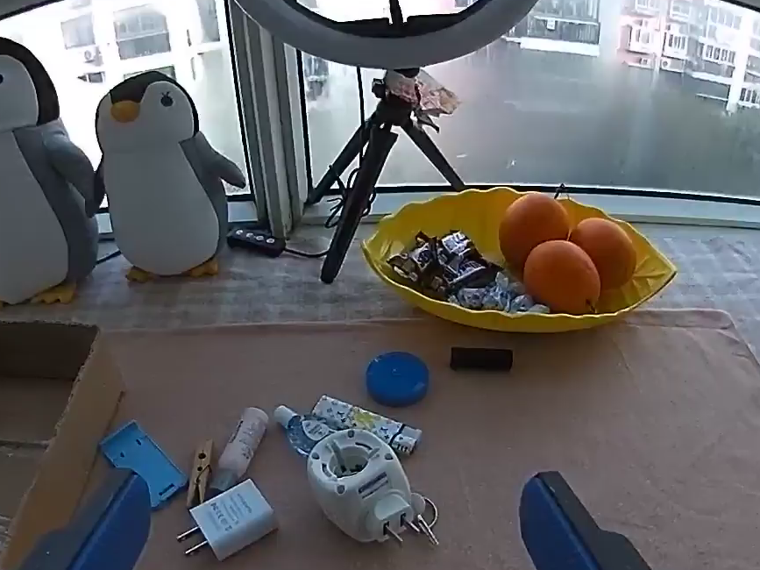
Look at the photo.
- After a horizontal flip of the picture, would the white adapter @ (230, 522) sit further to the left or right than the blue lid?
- Right
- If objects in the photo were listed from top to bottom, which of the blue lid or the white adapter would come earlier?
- The blue lid
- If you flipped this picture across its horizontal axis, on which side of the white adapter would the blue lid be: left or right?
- Right
